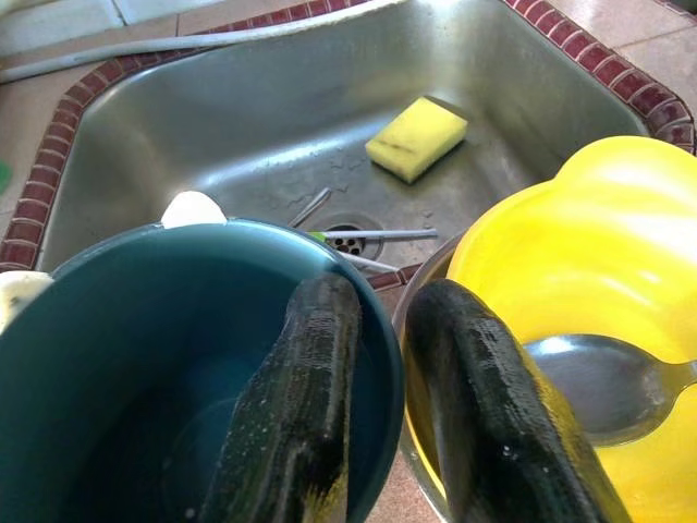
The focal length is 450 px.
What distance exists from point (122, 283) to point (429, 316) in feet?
0.31

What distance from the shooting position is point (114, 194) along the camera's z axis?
394 millimetres

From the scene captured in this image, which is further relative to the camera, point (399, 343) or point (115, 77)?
point (115, 77)

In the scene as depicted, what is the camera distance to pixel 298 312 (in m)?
0.08

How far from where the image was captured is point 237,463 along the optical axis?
5.5cm

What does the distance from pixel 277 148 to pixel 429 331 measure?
454 mm

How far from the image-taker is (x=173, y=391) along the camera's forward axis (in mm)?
158

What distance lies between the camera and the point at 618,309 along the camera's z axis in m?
0.16

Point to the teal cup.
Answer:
(142, 361)

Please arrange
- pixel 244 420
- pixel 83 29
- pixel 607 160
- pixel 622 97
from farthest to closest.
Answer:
pixel 83 29 → pixel 622 97 → pixel 607 160 → pixel 244 420

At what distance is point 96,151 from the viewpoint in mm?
384

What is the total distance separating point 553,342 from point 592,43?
0.883ft

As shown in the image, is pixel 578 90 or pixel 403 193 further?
pixel 403 193

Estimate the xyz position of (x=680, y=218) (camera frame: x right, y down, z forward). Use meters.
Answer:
(0.115, -0.015, 0.153)

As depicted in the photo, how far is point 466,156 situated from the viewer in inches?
19.02

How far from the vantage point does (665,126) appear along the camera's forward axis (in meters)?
0.26

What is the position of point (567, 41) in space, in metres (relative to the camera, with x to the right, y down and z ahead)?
(0.161, -0.165, 0.327)

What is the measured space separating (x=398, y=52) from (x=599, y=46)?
21.0cm
